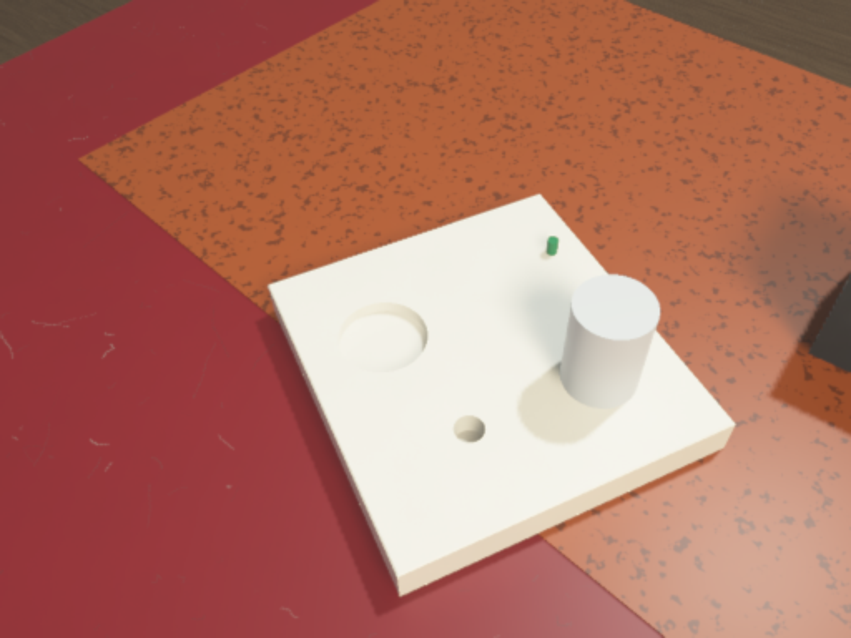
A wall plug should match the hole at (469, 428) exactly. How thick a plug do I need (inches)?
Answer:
0.4
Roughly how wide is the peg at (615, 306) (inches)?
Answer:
1.0
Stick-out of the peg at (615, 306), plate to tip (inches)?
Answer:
1.3
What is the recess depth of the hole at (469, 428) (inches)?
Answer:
0.3
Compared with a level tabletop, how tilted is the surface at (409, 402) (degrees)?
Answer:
0
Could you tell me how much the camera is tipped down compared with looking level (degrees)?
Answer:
50
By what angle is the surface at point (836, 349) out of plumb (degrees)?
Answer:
0
